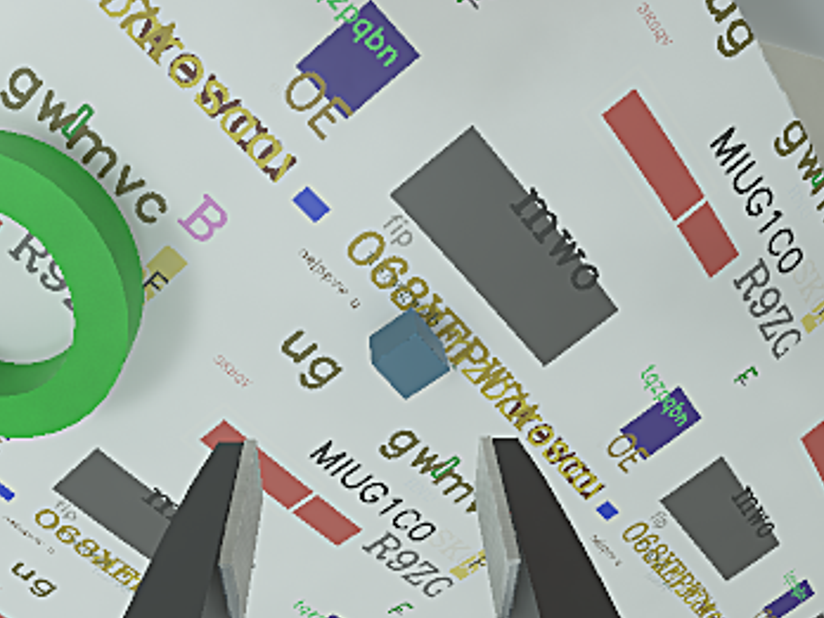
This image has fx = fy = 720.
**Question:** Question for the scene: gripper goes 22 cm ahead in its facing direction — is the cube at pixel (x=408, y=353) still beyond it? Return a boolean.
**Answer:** False

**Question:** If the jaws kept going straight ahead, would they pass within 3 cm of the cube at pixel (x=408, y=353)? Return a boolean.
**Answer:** False

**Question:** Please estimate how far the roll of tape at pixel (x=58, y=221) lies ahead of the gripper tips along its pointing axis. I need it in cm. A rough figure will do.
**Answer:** To be level with the roll of tape at pixel (x=58, y=221), the gripper must still advance 11 cm.

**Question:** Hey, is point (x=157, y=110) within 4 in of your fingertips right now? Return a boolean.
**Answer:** False

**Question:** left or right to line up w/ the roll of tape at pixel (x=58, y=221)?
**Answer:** For alignment with the roll of tape at pixel (x=58, y=221), the direction of travel is left.

